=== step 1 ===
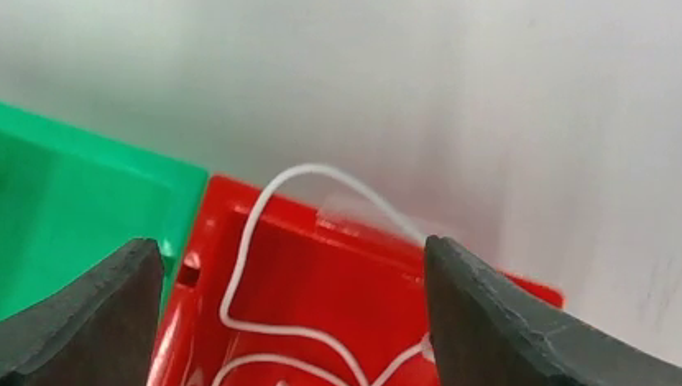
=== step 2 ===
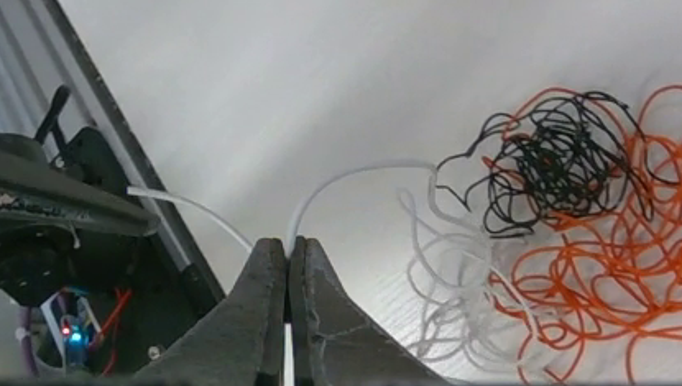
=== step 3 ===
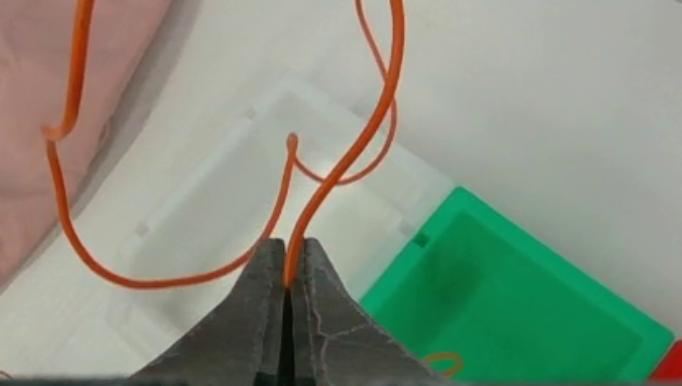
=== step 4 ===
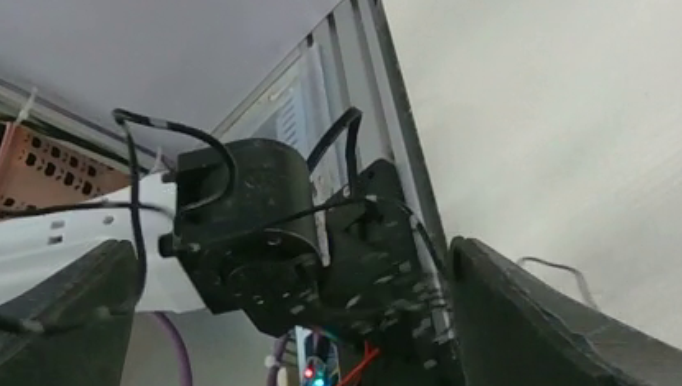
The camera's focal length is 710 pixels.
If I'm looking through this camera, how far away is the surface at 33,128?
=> 67.6 centimetres.
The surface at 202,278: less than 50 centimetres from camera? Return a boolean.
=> True
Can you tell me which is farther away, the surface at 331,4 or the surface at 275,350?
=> The surface at 331,4.
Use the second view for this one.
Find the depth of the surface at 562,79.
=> 38.8 centimetres.
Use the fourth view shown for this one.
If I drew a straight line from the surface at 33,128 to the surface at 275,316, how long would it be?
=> 42.3 centimetres.
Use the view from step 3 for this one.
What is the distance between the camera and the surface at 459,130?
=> 46.5 centimetres.
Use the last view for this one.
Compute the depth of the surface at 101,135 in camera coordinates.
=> 71.6 centimetres.
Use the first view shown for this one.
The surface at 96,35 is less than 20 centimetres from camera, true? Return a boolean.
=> False
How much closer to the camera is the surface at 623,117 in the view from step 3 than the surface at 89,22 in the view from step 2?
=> 10.8 centimetres.
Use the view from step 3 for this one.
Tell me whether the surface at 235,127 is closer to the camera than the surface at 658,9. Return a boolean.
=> True
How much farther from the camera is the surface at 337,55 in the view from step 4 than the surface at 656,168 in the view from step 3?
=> 18.0 centimetres.
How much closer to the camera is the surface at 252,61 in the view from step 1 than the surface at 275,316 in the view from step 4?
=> 5.8 centimetres.
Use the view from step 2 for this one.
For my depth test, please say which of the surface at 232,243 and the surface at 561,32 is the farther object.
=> The surface at 232,243.
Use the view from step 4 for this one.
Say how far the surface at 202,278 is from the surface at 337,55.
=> 31.6 centimetres.
